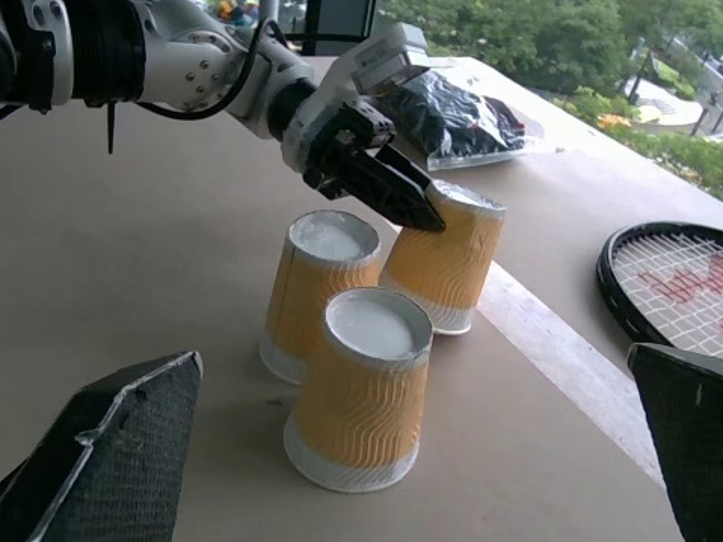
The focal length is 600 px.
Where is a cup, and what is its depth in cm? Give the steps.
Position in the image: (353, 429)
Endpoints: (334, 489), (400, 295)
Apparent size = √((400 - 334)² + (489 - 295)²) = 205 px
Real size ≈ 10.1 cm
Distance from the camera = focal length × real size / apparent size = 600 × 10.1 / 205 = 29.6 cm
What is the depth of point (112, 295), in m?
0.38
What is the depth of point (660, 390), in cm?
9.2
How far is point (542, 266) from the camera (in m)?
0.49
